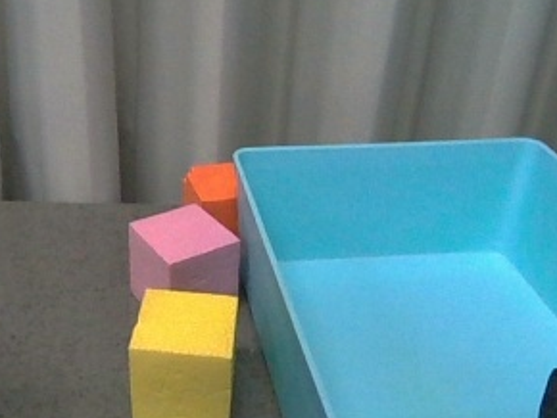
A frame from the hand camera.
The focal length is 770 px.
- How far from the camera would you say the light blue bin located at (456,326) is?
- 57.5 centimetres
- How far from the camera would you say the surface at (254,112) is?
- 72.7 centimetres
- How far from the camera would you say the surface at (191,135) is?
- 71.3 centimetres
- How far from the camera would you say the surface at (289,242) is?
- 62.8 centimetres
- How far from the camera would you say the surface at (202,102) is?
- 68.8 centimetres
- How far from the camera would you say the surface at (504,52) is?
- 68.7 centimetres
